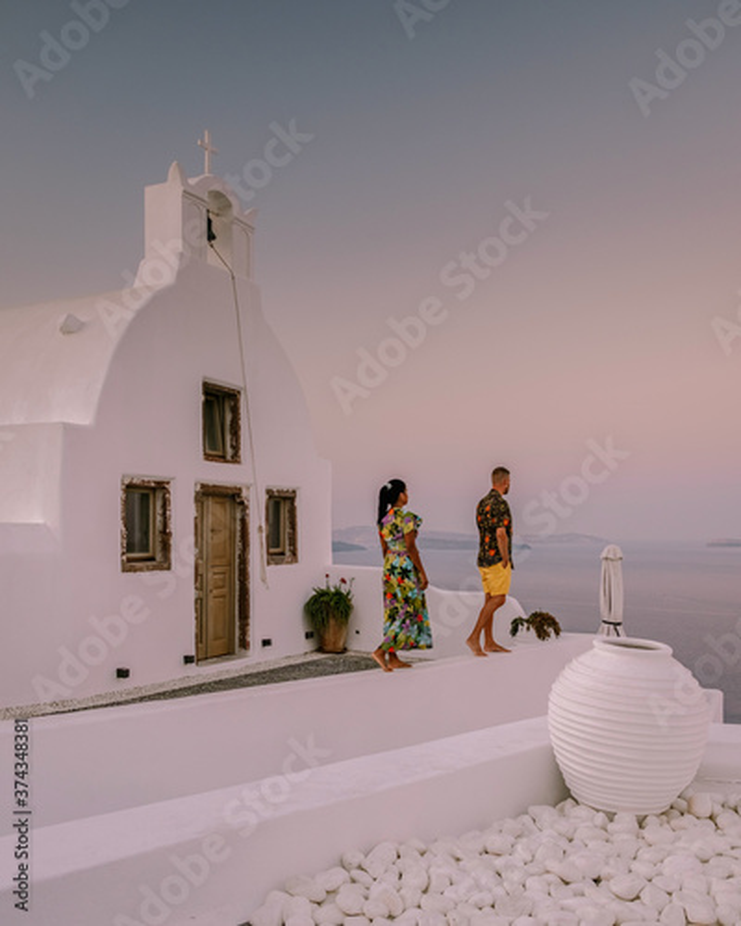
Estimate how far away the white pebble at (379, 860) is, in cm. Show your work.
Edges: (367, 873), (396, 844)
Real size ≈ 15.0 cm
Size in pixels = √((396 - 367)² + (873 - 844)²) = 41 px
Focal length ≈ 800 px
Distance = focal length × real size / size in pixels = 800 × 15.0 / 41 = 292.7 cm
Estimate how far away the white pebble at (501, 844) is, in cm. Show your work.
Edges: (484, 842), (513, 842)
Real size ≈ 11.5 cm
Size in pixels = 513 - 484 = 29 px
Distance = focal length × real size / size in pixels = 800 × 11.5 / 29 = 317.2 cm
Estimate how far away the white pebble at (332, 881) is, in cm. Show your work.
Edges: (321, 887), (346, 870)
Real size ≈ 10.6 cm
Size in pixels = √((346 - 321)² + (887 - 870)²) = 30 px
Distance = focal length × real size / size in pixels = 800 × 10.6 / 30 = 282.7 cm
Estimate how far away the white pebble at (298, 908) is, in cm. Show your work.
Edges: (283, 912), (312, 912)
Real size ≈ 9.7 cm
Size in pixels = 312 - 283 = 29 px
Distance = focal length × real size / size in pixels = 800 × 9.7 / 29 = 267.6 cm
